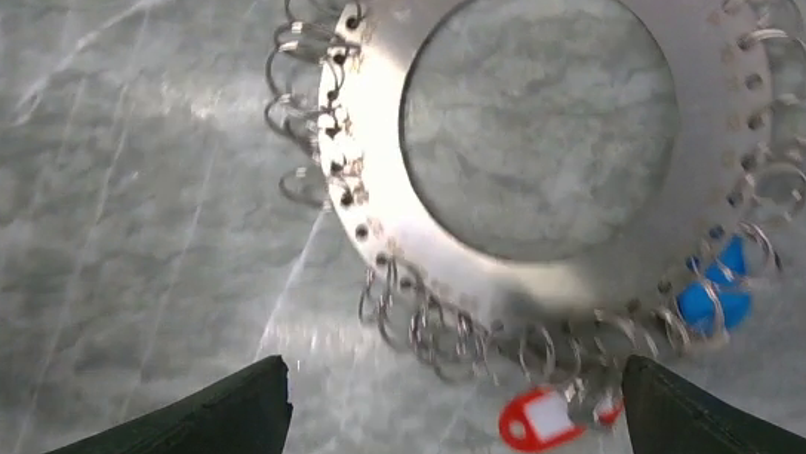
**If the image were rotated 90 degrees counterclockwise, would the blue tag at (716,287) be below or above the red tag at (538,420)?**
above

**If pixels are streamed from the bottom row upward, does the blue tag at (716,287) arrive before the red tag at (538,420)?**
no

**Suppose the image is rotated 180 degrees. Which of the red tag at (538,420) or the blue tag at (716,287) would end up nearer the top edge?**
the red tag

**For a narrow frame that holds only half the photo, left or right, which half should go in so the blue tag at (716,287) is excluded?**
left

